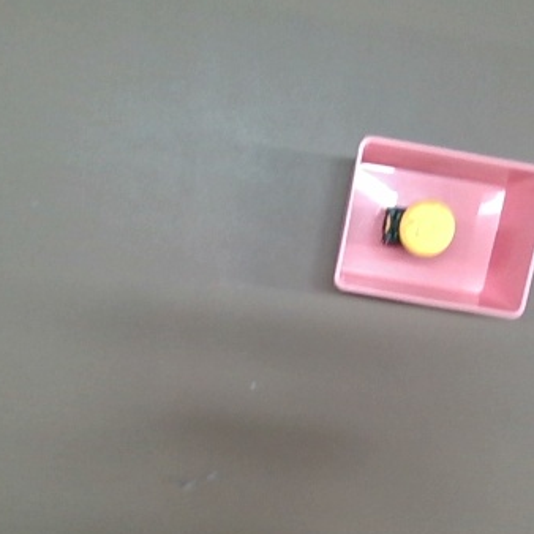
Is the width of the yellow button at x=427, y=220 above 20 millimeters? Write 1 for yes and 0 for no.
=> 1
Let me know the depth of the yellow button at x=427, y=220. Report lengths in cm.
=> 42.0 centimeters.
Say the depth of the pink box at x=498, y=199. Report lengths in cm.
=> 50.3 centimeters.
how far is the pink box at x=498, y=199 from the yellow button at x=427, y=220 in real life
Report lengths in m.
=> 0.122 meters.
